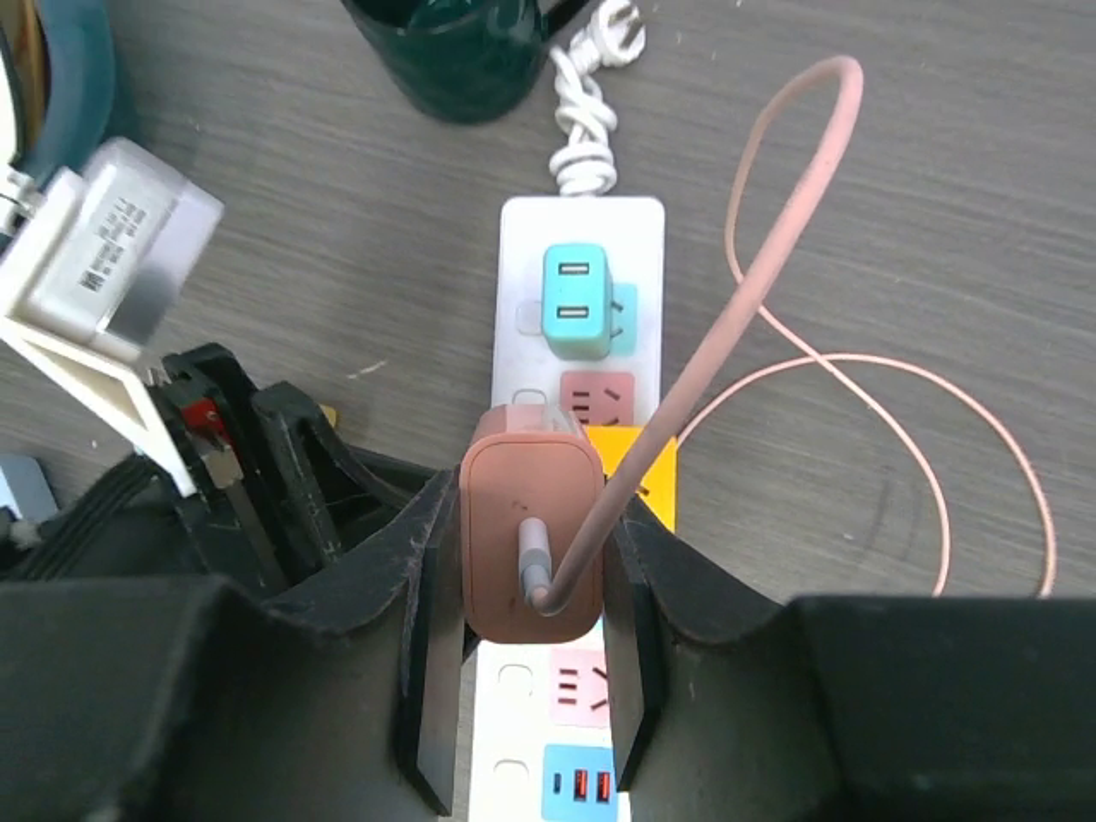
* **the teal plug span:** 2 inches
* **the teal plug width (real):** 1 inch
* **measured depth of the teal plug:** 11 inches
